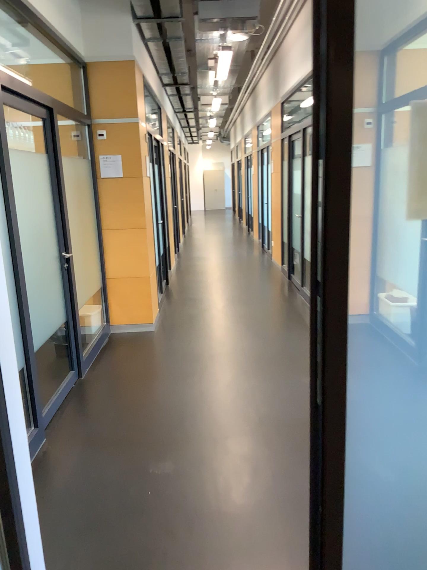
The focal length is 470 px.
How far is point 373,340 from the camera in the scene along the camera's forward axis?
1313 millimetres

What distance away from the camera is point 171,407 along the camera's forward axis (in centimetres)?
327

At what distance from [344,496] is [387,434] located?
0.22 m

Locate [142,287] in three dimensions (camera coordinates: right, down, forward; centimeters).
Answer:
(-73, 9, 488)

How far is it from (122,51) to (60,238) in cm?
205

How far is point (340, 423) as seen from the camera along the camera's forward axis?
4.39ft

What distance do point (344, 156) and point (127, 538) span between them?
6.04 feet

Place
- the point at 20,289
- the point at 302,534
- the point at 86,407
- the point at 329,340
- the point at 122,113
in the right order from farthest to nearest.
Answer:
the point at 122,113, the point at 86,407, the point at 20,289, the point at 302,534, the point at 329,340

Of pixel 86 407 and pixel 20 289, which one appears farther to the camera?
pixel 86 407

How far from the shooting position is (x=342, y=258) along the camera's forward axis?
1.25m

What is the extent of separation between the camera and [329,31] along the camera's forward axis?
1.14m

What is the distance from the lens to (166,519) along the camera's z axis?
7.17 ft

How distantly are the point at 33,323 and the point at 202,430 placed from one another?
6.19 feet

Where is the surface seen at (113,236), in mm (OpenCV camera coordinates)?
(-992, -427, 4734)

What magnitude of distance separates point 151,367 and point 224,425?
3.83ft

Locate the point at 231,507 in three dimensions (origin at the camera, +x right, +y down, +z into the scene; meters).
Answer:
(0.09, 1.08, 2.24)

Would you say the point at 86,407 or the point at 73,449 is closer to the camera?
the point at 73,449

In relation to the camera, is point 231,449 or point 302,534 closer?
point 302,534

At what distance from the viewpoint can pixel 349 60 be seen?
3.75 feet

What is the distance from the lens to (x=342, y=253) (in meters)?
1.25

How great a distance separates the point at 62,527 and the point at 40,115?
2353mm

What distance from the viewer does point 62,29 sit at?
3895mm

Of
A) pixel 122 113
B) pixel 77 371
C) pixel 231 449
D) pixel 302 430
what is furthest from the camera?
pixel 122 113
